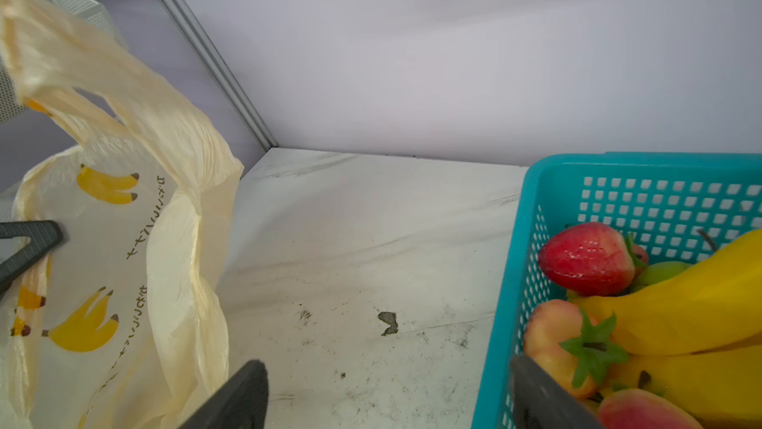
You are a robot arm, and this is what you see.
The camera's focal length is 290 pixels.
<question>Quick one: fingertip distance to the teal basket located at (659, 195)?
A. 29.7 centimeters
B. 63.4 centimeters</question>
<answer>A</answer>
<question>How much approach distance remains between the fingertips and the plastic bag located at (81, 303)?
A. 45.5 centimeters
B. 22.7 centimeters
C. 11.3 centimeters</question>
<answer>C</answer>
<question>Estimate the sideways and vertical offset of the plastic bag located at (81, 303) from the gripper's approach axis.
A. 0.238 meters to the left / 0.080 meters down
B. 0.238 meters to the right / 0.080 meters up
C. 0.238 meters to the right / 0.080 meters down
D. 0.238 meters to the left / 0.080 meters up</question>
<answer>A</answer>
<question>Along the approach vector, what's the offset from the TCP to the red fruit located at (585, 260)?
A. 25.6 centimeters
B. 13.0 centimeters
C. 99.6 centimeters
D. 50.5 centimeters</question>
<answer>B</answer>
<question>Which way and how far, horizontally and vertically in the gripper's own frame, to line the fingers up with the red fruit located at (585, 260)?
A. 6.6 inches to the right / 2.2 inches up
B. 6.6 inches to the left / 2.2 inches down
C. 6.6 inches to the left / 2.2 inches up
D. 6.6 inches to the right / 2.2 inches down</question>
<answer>D</answer>
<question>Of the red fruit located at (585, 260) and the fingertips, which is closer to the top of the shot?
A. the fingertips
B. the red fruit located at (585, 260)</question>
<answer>B</answer>
